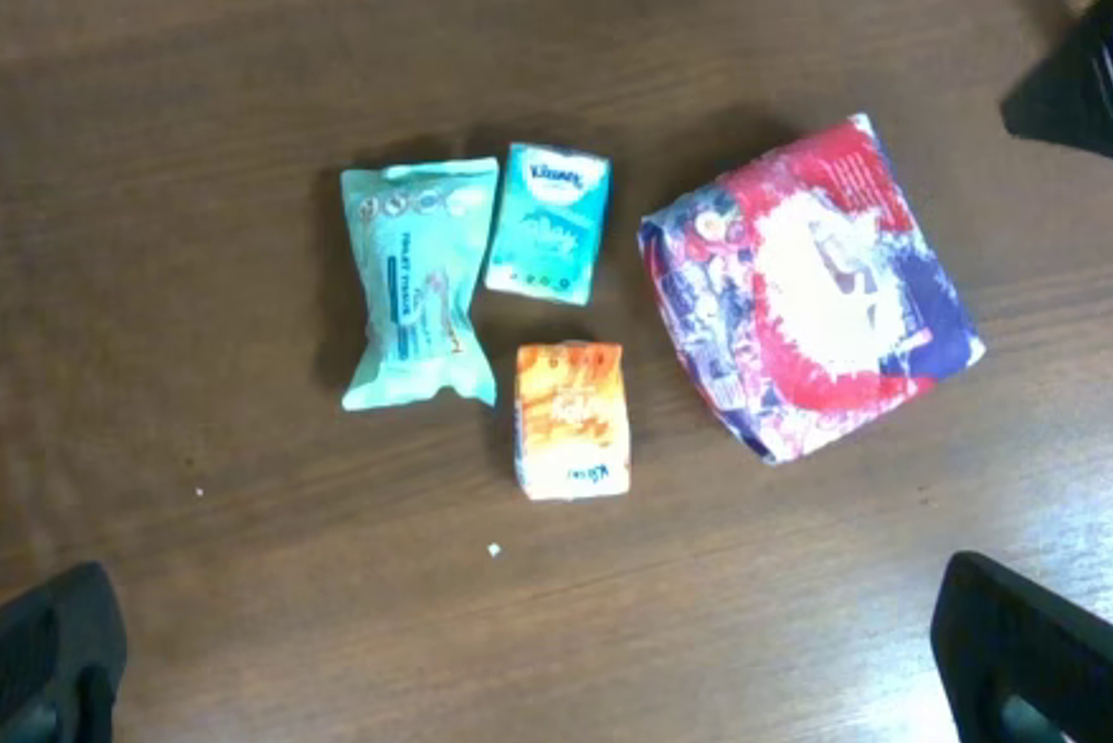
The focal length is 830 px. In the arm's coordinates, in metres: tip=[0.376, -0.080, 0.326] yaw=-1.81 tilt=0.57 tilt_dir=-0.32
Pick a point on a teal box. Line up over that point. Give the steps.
Teal box: at (559, 183)
Where the gripper would land: (497, 449)
Error right in the picture ≈ 0.028 m
Error up in the picture ≈ 0.133 m
Picture right, in the arm's axes = (cos(yaw), sin(yaw)) = (cos(-1.81), sin(-1.81)) = (-0.237, -0.972)
Picture up, in the arm's axes = (-sin(yaw), cos(yaw)) = (0.972, -0.237)
Move = error right · picture right + error up · picture up = 0.028 · (-0.237, -0.972) + 0.133 · (0.972, -0.237) = (0.123, -0.059) m
Target = tip + move = (0.376, -0.080) + (0.123, -0.059) = (0.499, -0.139) m
Length of the move = √(0.123² + (-0.059)²) = 0.136 m
Lined up before moving (within 0.02 m)? 0.136 ≥ 0.02, so no
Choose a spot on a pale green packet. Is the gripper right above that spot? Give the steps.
Pale green packet: at (417, 206)
Where the gripper would land: (497, 449)
Error right in the picture ≈ -0.041 m
Error up in the picture ≈ 0.118 m
Picture right, in the arm's axes = (cos(yaw), sin(yaw)) = (cos(-1.81), sin(-1.81)) = (-0.237, -0.972)
Picture up, in the arm's axes = (-sin(yaw), cos(yaw)) = (0.972, -0.237)
Move = error right · picture right + error up · picture up = -0.041 · (-0.237, -0.972) + 0.118 · (0.972, -0.237) = (0.124, 0.012) m
Target = tip + move = (0.376, -0.080) + (0.124, 0.012) = (0.500, -0.068) m
Length of the move = √(0.124² + 0.012²) = 0.125 m
Lined up (within 0.02 m)? 0.125 ≥ 0.02, so no
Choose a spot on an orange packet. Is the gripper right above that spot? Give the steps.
Orange packet: at (569, 374)
Where the gripper would land: (497, 449)
Error right in the picture ≈ 0.035 m
Error up in the picture ≈ 0.039 m
Picture right, in the arm's axes = (cos(yaw), sin(yaw)) = (cos(-1.81), sin(-1.81)) = (-0.237, -0.972)
Picture up, in the arm's axes = (-sin(yaw), cos(yaw)) = (0.972, -0.237)
Move = error right · picture right + error up · picture up = 0.035 · (-0.237, -0.972) + 0.039 · (0.972, -0.237) = (0.030, -0.043) m
Target = tip + move = (0.376, -0.080) + (0.030, -0.043) = (0.406, -0.123) m
Length of the move = √(0.030² + (-0.043)²) = 0.052 m
Lined up (within 0.02 m)? 0.052 ≥ 0.02, so no
